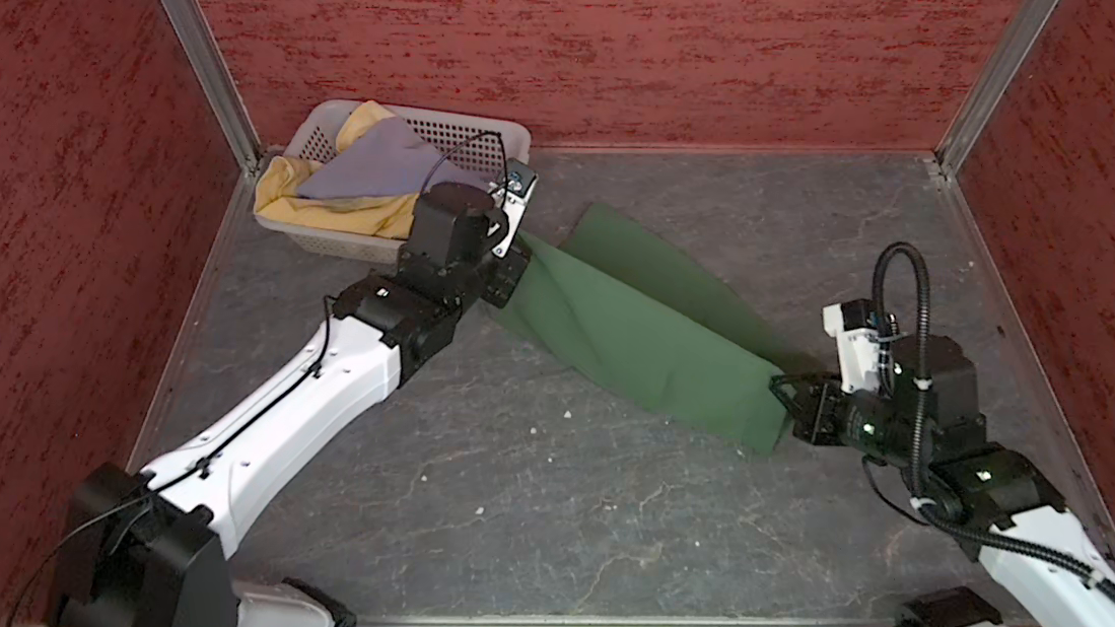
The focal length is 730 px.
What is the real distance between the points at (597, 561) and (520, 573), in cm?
8.6
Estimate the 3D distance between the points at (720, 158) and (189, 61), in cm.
84.8
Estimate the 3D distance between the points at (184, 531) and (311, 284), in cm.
68.6
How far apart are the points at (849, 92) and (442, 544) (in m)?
0.905
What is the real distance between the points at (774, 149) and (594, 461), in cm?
64.1
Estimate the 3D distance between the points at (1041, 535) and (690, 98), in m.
0.792
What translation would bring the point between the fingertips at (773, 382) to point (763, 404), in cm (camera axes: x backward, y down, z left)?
0.7, 2.2, 1.3
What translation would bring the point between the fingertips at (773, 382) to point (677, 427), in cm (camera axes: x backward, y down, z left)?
-11.7, 8.2, 9.0
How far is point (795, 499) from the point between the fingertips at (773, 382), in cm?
17.2
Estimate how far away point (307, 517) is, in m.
0.861
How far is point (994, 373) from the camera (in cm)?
100.5
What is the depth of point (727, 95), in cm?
118.9
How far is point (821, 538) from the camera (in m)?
0.854
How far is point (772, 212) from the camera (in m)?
1.169
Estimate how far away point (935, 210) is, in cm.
119.4
